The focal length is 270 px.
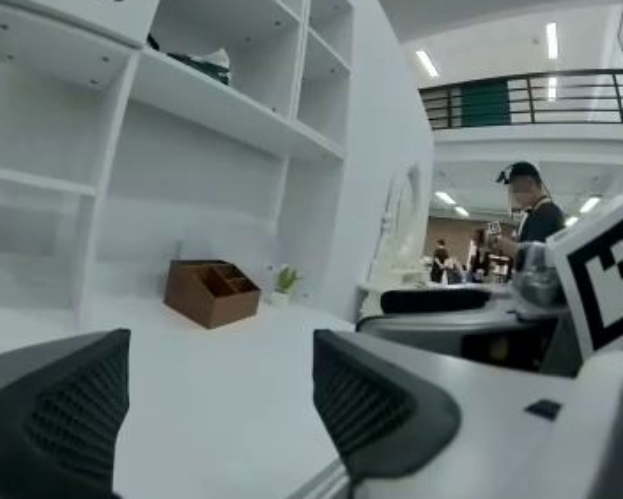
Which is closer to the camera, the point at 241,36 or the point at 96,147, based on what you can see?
the point at 96,147

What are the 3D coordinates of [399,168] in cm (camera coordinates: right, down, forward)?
(62.4, -53.7, 186.7)

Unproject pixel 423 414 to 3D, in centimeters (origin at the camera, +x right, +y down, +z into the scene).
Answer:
(2.5, 3.4, 5.5)

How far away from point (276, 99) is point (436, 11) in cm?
493.2

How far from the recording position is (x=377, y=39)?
1.464 meters

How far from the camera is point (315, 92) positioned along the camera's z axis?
91.1 centimetres

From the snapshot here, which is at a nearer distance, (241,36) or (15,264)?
(15,264)

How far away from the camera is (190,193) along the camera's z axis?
0.711 m

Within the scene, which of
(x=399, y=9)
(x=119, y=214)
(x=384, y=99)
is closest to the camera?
(x=119, y=214)

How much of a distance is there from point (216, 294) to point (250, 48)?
0.767m

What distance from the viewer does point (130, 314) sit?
0.474 meters

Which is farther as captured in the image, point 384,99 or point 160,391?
point 384,99

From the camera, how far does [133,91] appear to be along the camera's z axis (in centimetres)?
43.9

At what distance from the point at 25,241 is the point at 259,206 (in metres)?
0.739

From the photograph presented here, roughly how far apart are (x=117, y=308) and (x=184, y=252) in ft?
0.970

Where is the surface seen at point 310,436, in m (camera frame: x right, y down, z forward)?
(0.012, 0.236, 0.322)

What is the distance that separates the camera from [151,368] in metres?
0.337

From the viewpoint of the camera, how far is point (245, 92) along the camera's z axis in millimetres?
715

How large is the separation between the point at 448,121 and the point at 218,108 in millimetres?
4893

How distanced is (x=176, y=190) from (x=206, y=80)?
36.0cm

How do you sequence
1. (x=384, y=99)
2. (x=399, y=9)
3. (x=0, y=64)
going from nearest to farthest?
(x=0, y=64), (x=384, y=99), (x=399, y=9)

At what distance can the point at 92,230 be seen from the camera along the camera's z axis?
1.008 feet

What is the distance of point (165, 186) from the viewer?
0.643m
